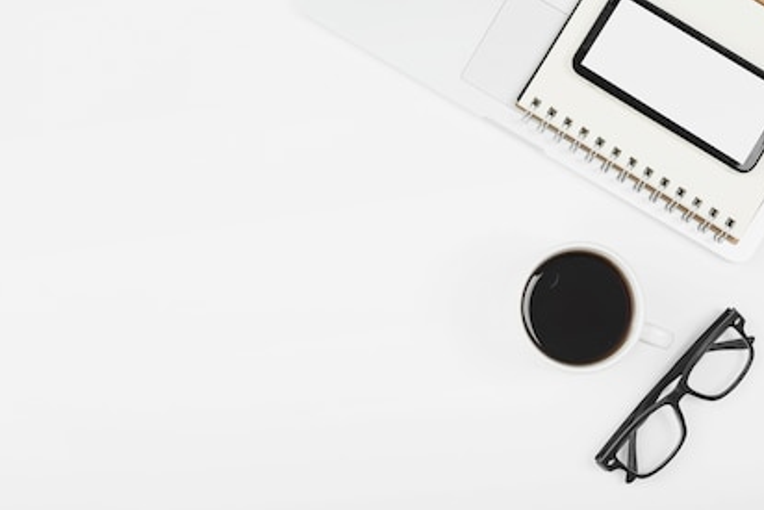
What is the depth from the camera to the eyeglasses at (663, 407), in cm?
89.3
